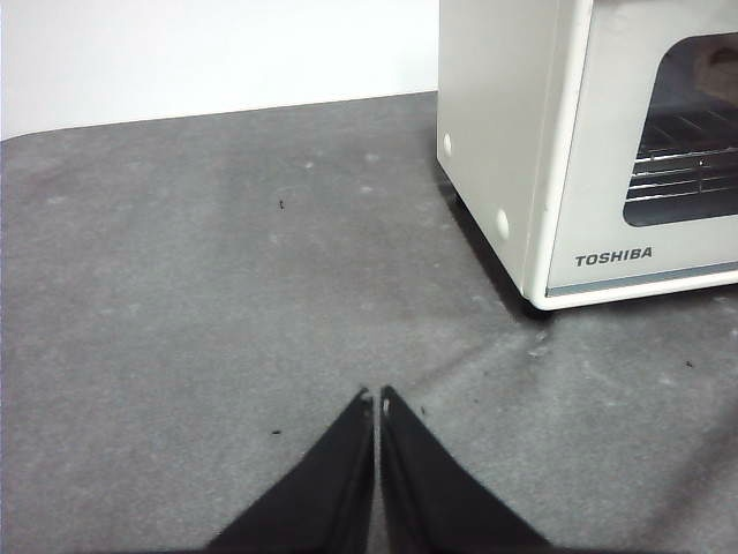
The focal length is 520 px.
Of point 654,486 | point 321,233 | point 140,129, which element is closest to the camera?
point 654,486

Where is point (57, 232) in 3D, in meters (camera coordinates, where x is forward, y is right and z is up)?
(0.434, -0.264, 0.037)

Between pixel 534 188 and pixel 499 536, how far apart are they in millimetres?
207

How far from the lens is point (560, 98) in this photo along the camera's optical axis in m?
0.216

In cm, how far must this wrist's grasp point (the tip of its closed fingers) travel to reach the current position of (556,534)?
13.0

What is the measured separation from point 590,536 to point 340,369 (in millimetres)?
141

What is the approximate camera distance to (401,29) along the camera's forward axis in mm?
650

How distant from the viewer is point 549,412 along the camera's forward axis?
256mm

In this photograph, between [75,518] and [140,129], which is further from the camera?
[140,129]

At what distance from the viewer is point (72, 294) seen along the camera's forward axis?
14.18 inches

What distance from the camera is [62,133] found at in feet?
2.106

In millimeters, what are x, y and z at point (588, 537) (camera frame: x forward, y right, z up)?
(206, 82, -101)

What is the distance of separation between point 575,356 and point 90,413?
258 millimetres

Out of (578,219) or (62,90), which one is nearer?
(578,219)

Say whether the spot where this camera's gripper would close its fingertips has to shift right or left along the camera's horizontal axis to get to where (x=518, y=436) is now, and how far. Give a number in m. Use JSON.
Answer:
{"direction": "right", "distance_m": 0.065}

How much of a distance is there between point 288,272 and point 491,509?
1.013ft

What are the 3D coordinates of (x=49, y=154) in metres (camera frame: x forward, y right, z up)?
(0.585, -0.365, 0.137)

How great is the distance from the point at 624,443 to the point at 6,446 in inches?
11.62

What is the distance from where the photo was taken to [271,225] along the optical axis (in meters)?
0.425

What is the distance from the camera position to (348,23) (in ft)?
2.083

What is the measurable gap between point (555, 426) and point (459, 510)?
0.644ft

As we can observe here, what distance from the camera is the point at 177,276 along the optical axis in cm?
37.1

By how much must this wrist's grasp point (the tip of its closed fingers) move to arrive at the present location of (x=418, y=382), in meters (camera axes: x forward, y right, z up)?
(0.153, 0.020, -0.026)

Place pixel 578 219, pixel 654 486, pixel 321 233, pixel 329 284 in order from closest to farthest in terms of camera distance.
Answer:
pixel 654 486, pixel 578 219, pixel 329 284, pixel 321 233

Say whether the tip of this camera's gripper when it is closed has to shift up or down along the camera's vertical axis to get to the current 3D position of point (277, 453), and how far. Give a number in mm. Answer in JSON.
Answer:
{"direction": "down", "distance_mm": 52}

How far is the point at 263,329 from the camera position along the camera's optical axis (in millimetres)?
319

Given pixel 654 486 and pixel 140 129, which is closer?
pixel 654 486
